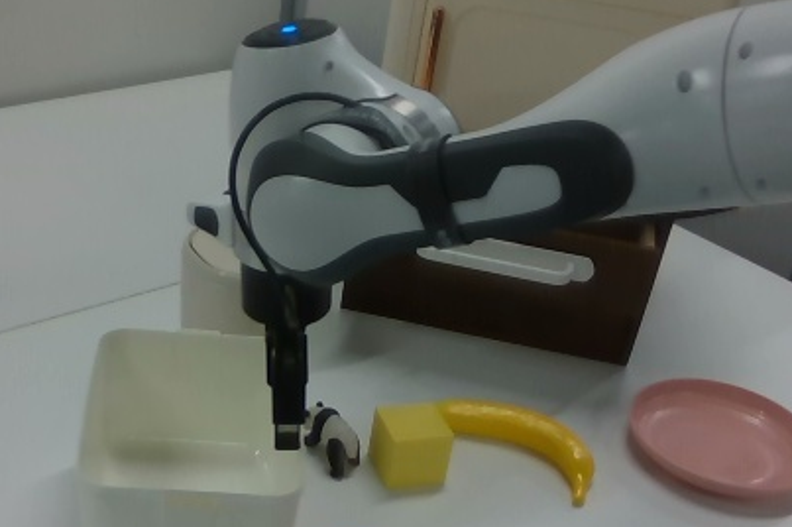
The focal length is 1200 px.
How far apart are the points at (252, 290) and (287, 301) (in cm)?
3.1
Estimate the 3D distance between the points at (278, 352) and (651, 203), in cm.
36.2
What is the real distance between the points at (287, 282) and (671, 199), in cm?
34.8
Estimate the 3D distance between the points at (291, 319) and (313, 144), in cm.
21.4
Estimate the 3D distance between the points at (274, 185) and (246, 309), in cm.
21.8
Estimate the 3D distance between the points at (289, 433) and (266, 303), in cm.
11.6
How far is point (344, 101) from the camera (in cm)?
83.2
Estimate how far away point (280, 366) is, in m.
0.940
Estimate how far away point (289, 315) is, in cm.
94.7
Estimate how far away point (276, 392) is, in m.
0.949
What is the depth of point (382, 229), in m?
0.739
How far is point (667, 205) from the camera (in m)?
0.681
